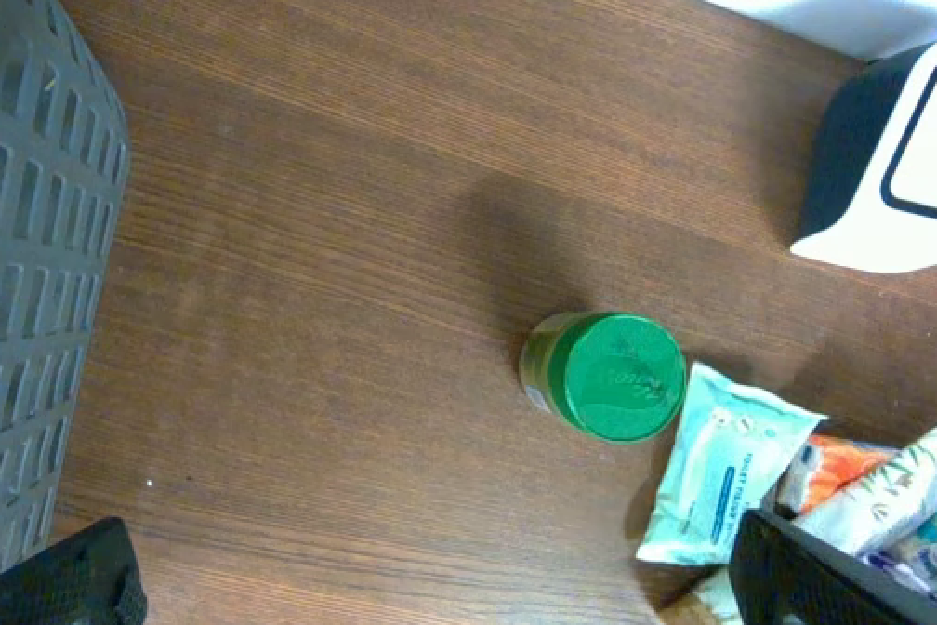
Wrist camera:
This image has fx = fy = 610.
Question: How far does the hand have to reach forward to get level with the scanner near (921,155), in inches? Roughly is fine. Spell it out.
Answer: Eleven inches

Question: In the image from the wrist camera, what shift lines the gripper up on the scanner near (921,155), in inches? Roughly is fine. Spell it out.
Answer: Eleven inches right; one inch up

